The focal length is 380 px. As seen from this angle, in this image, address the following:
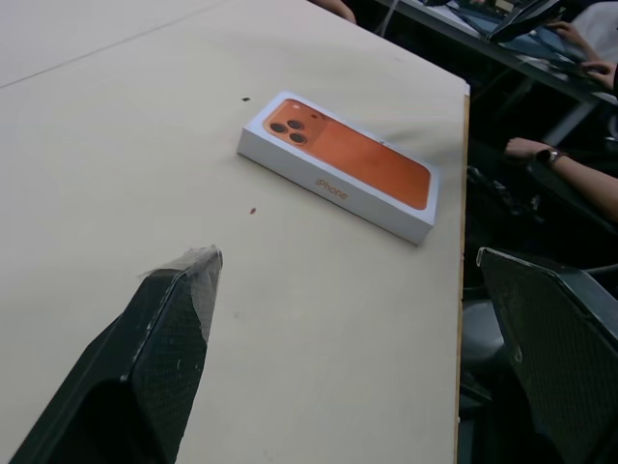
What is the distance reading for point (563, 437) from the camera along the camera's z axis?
0.068m

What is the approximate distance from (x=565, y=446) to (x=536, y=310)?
0.96 inches

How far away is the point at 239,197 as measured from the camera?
281 millimetres

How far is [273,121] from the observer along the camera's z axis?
32.2 centimetres

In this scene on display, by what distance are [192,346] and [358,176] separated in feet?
0.846

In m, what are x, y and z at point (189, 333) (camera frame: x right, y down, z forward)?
(-0.024, 0.020, 0.078)

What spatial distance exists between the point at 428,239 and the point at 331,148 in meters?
0.115

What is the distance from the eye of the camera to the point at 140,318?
0.064 m

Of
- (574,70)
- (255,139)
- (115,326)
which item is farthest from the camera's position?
(574,70)

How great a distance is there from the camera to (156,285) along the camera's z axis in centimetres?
7.2

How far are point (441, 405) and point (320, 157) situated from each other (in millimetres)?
201

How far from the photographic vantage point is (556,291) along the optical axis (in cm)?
7.2

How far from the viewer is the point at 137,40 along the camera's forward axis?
1.219 feet

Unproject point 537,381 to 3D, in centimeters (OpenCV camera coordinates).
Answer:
(4.6, 3.0, 7.7)

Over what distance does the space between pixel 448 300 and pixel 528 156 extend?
2.963 feet

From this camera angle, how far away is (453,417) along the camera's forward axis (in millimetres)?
229

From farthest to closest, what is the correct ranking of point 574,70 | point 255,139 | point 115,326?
point 574,70 → point 255,139 → point 115,326

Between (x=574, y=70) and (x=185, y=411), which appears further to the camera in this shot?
(x=574, y=70)

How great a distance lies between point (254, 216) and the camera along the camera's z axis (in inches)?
10.81

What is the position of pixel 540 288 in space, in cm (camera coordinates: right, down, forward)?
(4.7, 1.1, 7.6)

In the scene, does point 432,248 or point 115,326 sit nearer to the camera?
point 115,326

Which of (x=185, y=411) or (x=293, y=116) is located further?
(x=293, y=116)
